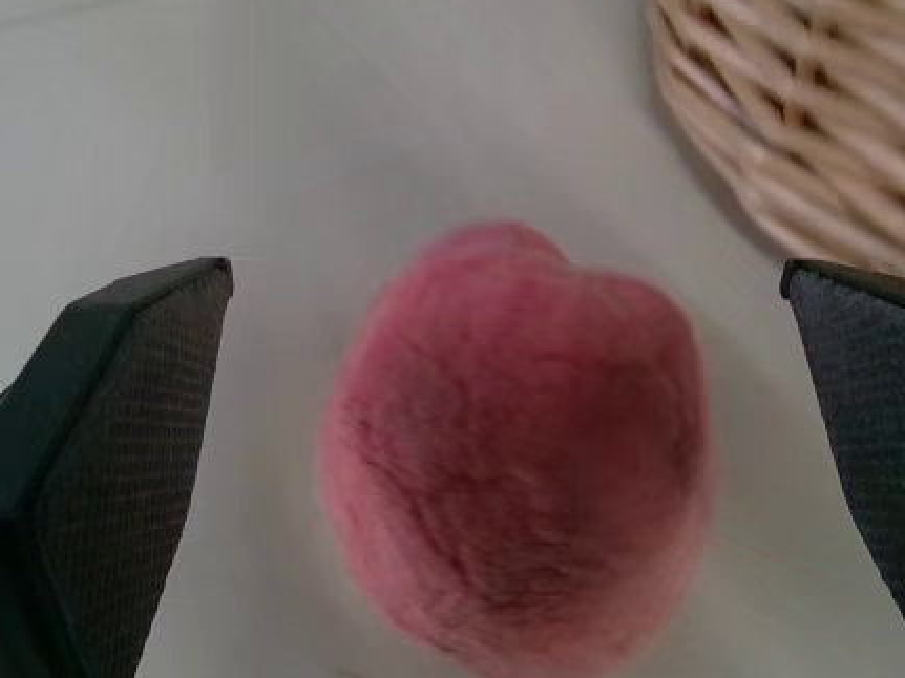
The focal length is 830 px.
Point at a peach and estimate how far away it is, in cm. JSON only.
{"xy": [513, 452], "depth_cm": 10.7}
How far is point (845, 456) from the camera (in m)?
0.090
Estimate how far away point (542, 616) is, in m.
0.105
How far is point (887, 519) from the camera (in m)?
0.081
